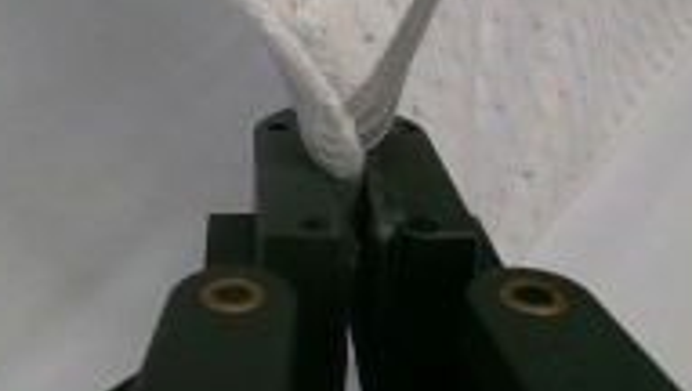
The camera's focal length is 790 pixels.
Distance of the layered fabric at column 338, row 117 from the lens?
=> roughly 96 mm
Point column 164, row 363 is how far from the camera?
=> roughly 65 mm
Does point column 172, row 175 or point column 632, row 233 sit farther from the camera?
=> point column 632, row 233
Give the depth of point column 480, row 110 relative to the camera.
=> roughly 165 mm
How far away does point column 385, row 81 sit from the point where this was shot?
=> roughly 108 mm
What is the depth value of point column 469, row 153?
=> roughly 159 mm
